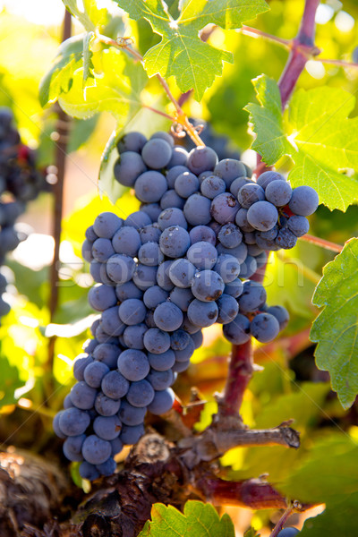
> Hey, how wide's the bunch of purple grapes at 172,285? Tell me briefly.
It measures about 9.1 cm.
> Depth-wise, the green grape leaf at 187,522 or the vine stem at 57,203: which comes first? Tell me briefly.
The green grape leaf is closer to the camera.
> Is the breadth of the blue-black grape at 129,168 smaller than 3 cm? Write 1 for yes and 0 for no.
1
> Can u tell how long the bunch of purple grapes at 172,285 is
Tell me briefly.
Estimated 15.0 cm.
